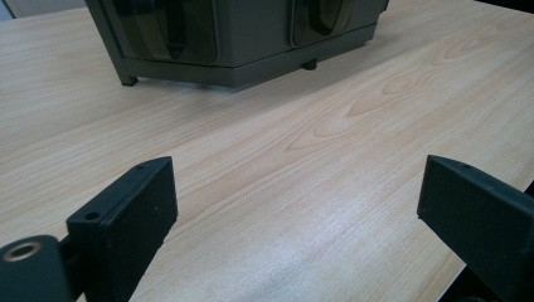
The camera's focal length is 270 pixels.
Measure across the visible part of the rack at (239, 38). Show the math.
True size ≈ 28.2 cm
Edges: (103, 43), (364, 43)
Size in pixels = 364 − 103 = 261 px
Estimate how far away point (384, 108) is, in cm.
24.5
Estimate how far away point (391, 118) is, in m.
0.23
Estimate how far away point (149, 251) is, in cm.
7.7
